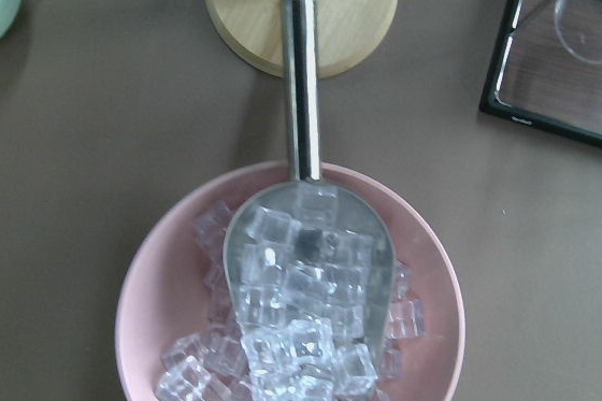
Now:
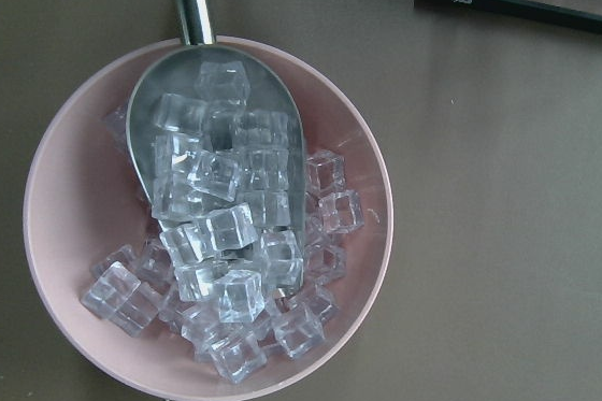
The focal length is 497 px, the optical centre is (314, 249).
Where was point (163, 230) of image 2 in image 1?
[244, 335]
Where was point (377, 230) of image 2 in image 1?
[443, 348]
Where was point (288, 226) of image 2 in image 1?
[362, 338]
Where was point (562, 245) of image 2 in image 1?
[592, 354]
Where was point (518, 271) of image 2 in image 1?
[550, 375]
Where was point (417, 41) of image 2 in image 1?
[476, 151]
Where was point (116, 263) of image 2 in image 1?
[190, 358]
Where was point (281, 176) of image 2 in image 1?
[360, 290]
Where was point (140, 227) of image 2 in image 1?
[203, 309]
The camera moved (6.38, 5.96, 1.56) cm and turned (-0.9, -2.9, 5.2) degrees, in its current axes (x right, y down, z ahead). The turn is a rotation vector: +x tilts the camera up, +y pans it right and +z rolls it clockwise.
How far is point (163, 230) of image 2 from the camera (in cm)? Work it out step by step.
In image 1: (244, 335)
Lens distortion: small
With the camera's turn undone = (244, 335) rotated by (0.9, 2.9, -5.2) degrees = (277, 331)
Disparity in x = 277 - 163 = 114 px
Pixels from centre = 277 - 314 = -37 px
Depth = (focal length * move right - pixels from centre * move ahead) / disparity = (497 * 6.38 - (-37) * 1.56) / 114 = (3170.86 - (-57.72)) / 114 = 3228.58 / 114 = 28.3 cm
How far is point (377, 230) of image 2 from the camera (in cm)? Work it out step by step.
In image 1: (443, 348)
Lens distortion: small
With the camera's turn undone = (443, 348) rotated by (0.9, 2.9, -5.2) degrees = (478, 328)
Disparity in x = 478 - 377 = 101 px
Pixels from centre = 478 - 314 = 164 px
Depth = (focal length * move right - pixels from centre * move ahead) / disparity = (497 * 6.38 - 164 * 1.56) / 101 = (3170.86 - 255.84) / 101 = 2915.02 / 101 = 28.9 cm
